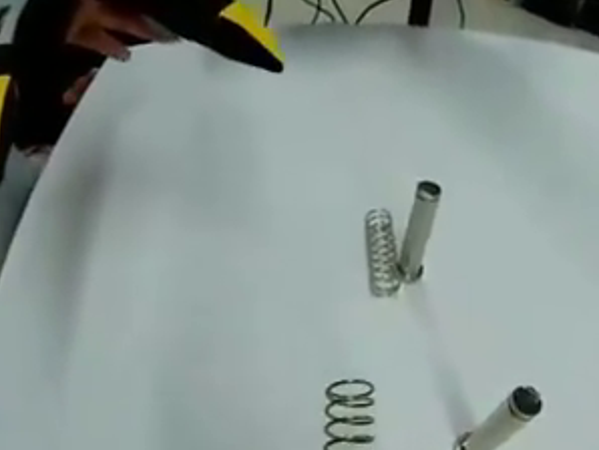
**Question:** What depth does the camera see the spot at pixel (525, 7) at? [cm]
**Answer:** 390.4 cm

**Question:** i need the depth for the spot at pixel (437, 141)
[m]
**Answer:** 0.318 m

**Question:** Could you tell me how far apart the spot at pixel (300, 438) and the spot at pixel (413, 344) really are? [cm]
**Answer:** 6.9 cm

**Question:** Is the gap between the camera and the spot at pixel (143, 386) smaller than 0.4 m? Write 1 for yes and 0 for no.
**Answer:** 1

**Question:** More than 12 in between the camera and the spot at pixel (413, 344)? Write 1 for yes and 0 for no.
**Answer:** 0

